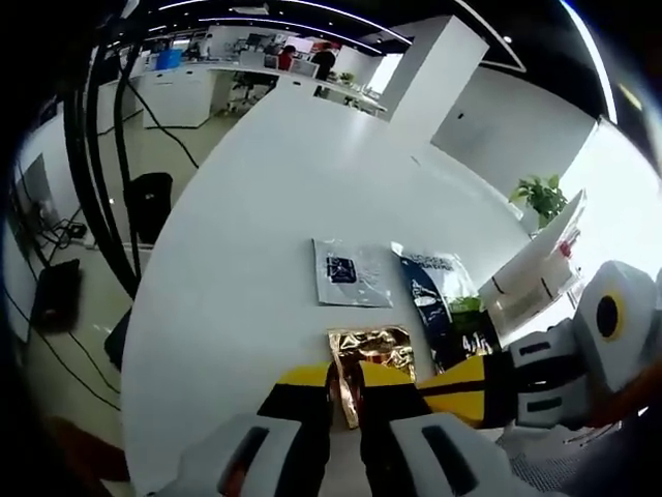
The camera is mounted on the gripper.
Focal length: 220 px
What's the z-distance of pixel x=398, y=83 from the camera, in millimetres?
1983 millimetres
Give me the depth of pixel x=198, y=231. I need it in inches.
5.7 inches
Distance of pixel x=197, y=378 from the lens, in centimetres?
8.6 centimetres
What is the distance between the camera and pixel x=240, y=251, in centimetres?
15.0 centimetres
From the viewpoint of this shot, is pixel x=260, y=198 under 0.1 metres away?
no
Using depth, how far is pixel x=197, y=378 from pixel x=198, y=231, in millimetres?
110 millimetres
